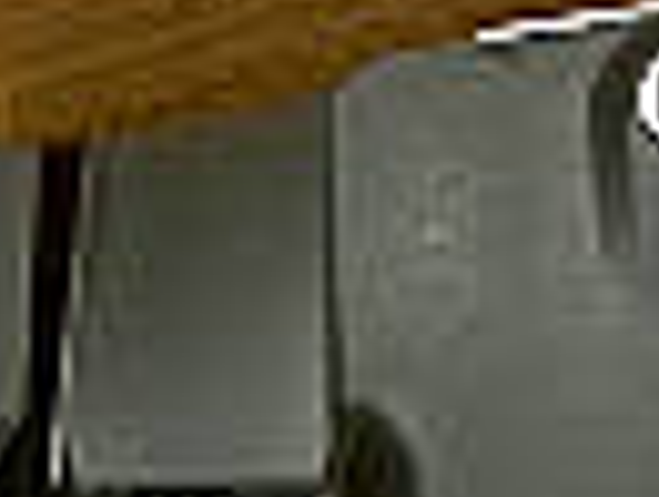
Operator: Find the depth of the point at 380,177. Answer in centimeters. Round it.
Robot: That's 48 centimeters.
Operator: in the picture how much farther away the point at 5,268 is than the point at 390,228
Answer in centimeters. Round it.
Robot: My estimate is 7 centimeters.
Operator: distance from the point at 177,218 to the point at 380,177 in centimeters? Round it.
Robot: Close to 15 centimeters.
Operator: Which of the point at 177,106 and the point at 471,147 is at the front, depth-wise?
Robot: It looks like the point at 471,147 is nearer.
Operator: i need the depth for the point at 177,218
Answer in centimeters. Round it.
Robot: It's roughly 57 centimeters from the lens.
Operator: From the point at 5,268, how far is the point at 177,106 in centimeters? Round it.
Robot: It comes to 21 centimeters.
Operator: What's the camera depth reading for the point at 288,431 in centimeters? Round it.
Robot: It's roughly 49 centimeters from the lens.
